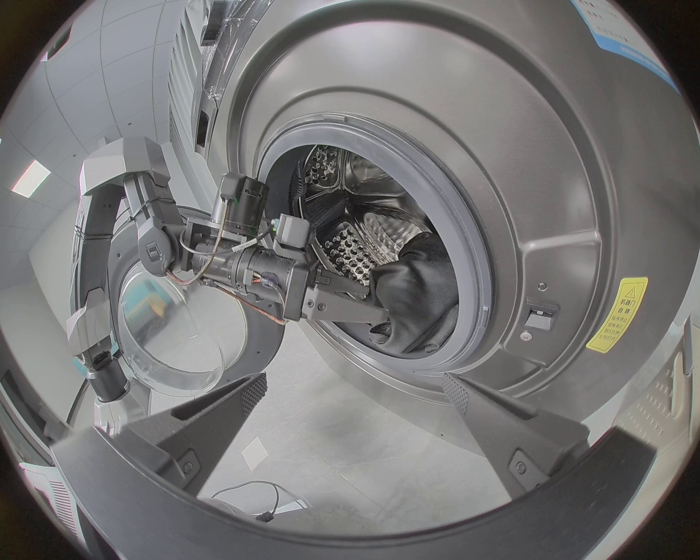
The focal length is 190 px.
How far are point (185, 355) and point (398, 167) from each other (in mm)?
553

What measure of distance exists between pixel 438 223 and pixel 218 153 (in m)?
0.337

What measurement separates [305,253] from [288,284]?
1.61 inches

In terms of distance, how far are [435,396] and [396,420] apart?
0.308 meters

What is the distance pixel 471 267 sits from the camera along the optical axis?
0.102 m

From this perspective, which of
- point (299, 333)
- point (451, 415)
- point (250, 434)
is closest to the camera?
point (451, 415)

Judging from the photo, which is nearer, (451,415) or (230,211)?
(230,211)

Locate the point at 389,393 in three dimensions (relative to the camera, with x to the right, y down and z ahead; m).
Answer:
(0.084, 0.246, 0.368)

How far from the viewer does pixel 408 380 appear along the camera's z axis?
10.76 inches

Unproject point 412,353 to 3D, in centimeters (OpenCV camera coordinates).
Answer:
(8.6, 10.3, 24.7)

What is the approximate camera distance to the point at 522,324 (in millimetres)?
97

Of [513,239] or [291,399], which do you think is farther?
[291,399]

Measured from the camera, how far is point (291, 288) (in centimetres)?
16.3

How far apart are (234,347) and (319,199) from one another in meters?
0.431

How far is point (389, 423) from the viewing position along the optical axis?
0.451 meters

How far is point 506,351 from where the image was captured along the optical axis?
0.379 ft

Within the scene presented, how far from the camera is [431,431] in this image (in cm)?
36.9

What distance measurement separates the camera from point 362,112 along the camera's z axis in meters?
0.089

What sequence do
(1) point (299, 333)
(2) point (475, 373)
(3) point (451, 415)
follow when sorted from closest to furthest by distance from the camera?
(2) point (475, 373)
(3) point (451, 415)
(1) point (299, 333)

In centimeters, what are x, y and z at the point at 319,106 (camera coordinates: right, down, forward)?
(-2.1, -11.9, 10.1)

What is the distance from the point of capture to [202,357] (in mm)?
370

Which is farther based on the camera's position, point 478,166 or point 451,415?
point 451,415

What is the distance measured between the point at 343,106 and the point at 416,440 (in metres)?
0.628
